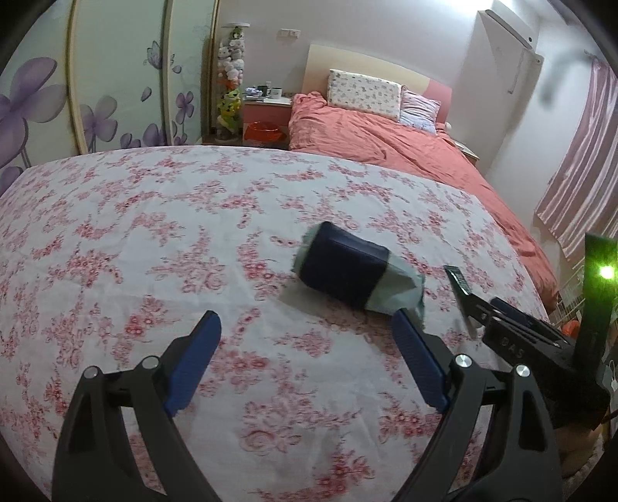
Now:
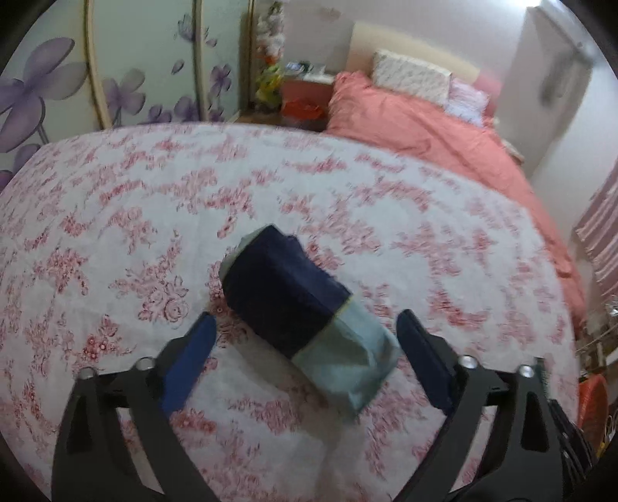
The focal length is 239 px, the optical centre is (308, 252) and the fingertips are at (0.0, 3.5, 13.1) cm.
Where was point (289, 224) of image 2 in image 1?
[291, 216]
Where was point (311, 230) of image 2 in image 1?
[307, 219]
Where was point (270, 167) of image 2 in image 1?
[265, 178]
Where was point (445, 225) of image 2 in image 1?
[405, 211]
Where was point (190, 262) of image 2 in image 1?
[220, 246]
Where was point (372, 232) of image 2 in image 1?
[351, 218]
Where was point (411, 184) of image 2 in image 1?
[374, 184]
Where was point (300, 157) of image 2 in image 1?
[286, 170]
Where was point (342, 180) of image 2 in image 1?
[322, 185]
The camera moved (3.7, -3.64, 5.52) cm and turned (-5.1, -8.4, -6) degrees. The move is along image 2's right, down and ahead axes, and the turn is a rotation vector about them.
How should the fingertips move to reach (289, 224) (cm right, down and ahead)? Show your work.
Same point in image 1: (291, 216)
Lens distortion: small
Without the rotation = (291, 216) rotated by (5.1, 8.4, 6) degrees = (331, 194)
Disparity in x = 331 - 289 = 42 px
Pixels from centre = 331 - 308 = 23 px
Depth = (focal length × move right - pixels from centre × move ahead) / disparity = (239 × 3.7 - 23 × 5.52) / 42 = (884.3 - 126.96) / 42 = 757.34 / 42 = 18.0 cm
Right of the camera = (x - centre x) × depth / focal length = (289 - 308) × 18.0 / 239 = -1.4 cm
Down from the camera = (y - centre y) × depth / focal length = (224 - 252) × 18.0 / 239 = -2.1 cm
From the fingertips = (right, down, depth) - fingertips = (-1.4, -2.1, 18.0) - (0.0, 3.5, 13.1) = (-1.4, -5.6, 4.9) cm
Would closing now pinch that exact spot? no
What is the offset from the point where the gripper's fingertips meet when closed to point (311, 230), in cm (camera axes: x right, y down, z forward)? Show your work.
Same point in image 1: (307, 219)
Lens distortion: small
Without the rotation = (307, 219) rotated by (5.1, 8.4, 6) degrees = (347, 198)
Disparity in x = 347 - 311 = 36 px
Pixels from centre = 347 - 308 = 39 px
Depth = (focal length × move right - pixels from centre × move ahead) / disparity = (239 × 3.7 - 39 × 5.52) / 36 = (884.3 - 215.28) / 36 = 669.02 / 36 = 18.6 cm
Right of the camera = (x - centre x) × depth / focal length = (311 - 308) × 18.6 / 239 = 0.2 cm
Down from the camera = (y - centre y) × depth / focal length = (230 - 252) × 18.6 / 239 = -1.7 cm
From the fingertips = (right, down, depth) - fingertips = (0.2, -1.7, 18.6) - (0.0, 3.5, 13.1) = (0.2, -5.2, 5.5) cm
Would closing now pinch that exact spot? no
